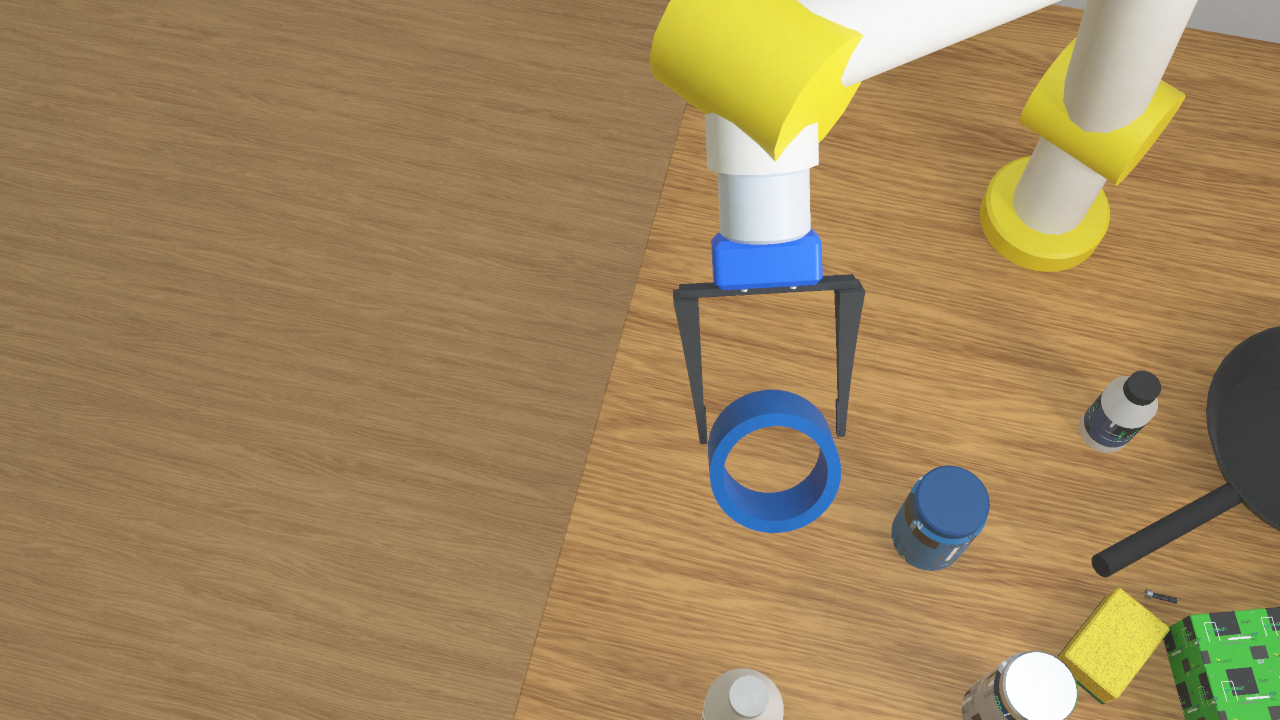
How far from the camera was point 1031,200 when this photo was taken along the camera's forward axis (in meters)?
1.214

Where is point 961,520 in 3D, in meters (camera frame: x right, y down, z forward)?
(0.280, 0.140, 1.027)

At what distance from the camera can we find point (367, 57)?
2.174 meters

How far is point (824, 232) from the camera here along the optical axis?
1.285 m

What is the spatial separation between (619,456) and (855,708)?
32.6 cm

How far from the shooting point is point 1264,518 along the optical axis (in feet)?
3.590

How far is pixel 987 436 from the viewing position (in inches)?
46.49

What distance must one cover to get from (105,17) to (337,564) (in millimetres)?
1195

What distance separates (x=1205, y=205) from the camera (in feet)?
4.244

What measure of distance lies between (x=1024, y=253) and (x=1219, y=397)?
23.8cm

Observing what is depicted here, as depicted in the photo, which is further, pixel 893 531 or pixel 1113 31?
pixel 893 531

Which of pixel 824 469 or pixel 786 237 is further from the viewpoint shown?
pixel 824 469

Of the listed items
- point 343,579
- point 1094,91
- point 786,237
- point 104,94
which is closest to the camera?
point 786,237

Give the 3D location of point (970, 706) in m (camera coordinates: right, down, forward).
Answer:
(0.289, 0.303, 1.032)

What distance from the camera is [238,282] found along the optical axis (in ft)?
6.477

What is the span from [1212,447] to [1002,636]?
0.274 metres

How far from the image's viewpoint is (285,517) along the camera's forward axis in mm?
1797
